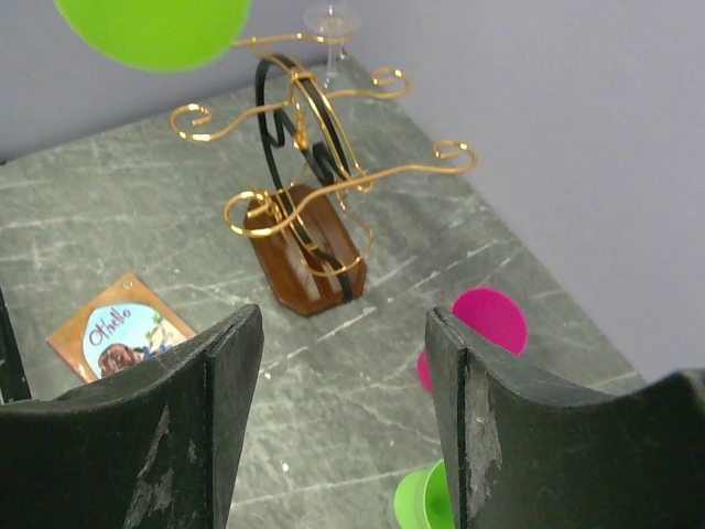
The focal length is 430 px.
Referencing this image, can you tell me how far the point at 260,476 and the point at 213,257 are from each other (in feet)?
1.006

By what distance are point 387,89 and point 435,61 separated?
0.164m

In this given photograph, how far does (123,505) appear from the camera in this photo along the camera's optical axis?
0.205 feet

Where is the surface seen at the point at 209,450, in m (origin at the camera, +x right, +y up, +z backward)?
(-0.032, -0.040, -0.091)

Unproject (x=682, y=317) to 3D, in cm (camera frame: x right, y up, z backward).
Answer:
(39.5, -7.0, -52.6)

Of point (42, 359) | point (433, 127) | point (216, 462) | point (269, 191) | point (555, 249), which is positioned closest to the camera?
point (216, 462)

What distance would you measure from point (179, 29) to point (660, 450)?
24.0 centimetres

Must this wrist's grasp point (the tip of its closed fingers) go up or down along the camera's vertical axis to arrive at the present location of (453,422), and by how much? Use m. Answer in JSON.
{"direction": "down", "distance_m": 0.024}

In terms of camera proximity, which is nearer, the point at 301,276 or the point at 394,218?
the point at 301,276

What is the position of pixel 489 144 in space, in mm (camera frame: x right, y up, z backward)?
(204, 184, -685)

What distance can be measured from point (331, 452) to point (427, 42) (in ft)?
2.066

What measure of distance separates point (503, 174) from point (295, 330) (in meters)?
0.402

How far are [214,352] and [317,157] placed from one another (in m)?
0.376

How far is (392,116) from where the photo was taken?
82.3 centimetres

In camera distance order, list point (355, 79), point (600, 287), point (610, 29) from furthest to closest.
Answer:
1. point (355, 79)
2. point (600, 287)
3. point (610, 29)

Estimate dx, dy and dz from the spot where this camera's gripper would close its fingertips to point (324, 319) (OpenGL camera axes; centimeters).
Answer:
(-4.8, -6.4, -45.6)

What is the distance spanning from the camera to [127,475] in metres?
0.061

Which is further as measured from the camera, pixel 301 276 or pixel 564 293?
pixel 564 293

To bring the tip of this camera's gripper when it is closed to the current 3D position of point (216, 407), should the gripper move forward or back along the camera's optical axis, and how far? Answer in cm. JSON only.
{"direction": "back", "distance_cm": 5.5}

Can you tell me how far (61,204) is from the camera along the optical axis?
0.654 m

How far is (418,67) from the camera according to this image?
0.746 metres

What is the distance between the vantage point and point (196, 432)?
0.083 metres

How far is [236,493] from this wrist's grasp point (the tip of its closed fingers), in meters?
0.443

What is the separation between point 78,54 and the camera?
25.55 inches

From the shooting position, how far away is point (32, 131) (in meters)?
0.699

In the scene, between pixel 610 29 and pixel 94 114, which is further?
pixel 94 114

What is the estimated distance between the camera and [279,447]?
51.8 cm
